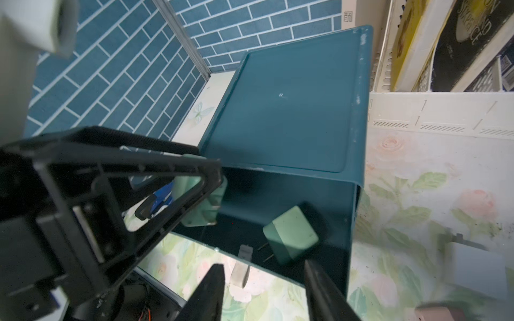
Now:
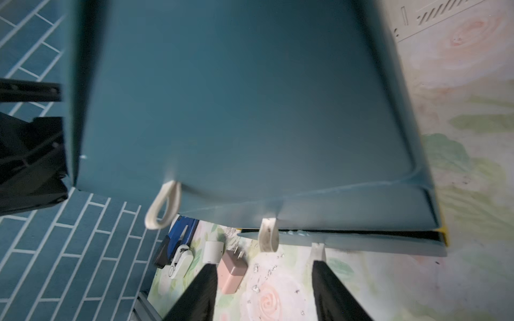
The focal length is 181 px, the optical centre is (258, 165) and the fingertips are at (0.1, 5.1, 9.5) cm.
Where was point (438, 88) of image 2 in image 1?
[370, 165]
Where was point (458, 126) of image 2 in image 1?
[371, 188]
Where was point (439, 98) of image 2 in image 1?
[368, 171]
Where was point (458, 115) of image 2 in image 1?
[372, 183]
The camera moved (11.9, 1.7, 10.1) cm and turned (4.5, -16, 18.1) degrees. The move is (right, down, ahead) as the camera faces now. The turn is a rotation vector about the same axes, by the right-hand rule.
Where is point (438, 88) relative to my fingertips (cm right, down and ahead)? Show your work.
Same point in image 1: (370, 165)
Lens distortion: small, but non-square pixels can throw off triangulation
Depth ≈ 19.2 cm
Right of the camera ≈ 19.2 cm
Down from the camera ≈ -7.6 cm
From the fingertips = (right, down, depth) - fingertips = (19.2, -7.6, 19.2) - (0.1, 5.1, 9.5) = (19.1, -12.7, 9.7) cm
Is that point where the fingertips would close? no
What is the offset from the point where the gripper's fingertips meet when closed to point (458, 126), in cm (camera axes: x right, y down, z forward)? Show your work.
Same point in image 1: (371, 188)
Lens distortion: small, but non-square pixels can throw off triangulation
Depth ≈ 16.9 cm
Right of the camera ≈ 18.8 cm
Down from the camera ≈ -3.4 cm
From the fingertips = (right, down, depth) - fingertips = (18.8, -3.4, 16.9) - (0.1, 5.1, 9.5) = (18.7, -8.5, 7.4) cm
Is that point where the fingertips would close? no
